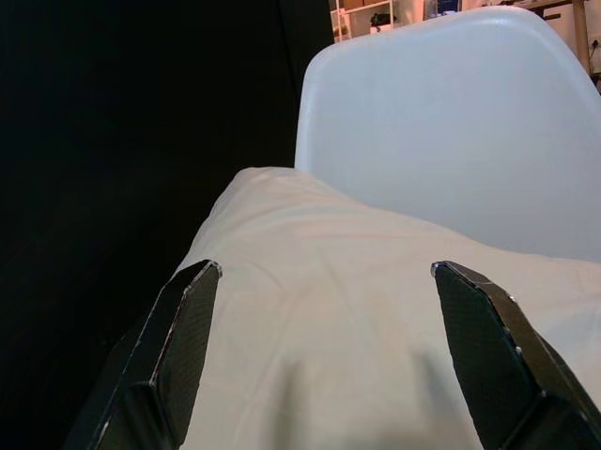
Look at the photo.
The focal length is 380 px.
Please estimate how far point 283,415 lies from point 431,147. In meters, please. Around 0.29 meters, point to point.
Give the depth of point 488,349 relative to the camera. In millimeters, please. About 81 millimeters.
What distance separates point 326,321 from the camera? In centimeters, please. Roughly 23 centimeters.
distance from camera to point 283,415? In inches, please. I'd estimate 8 inches.
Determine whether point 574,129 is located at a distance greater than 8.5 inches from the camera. Yep.
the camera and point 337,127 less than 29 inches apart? Yep.
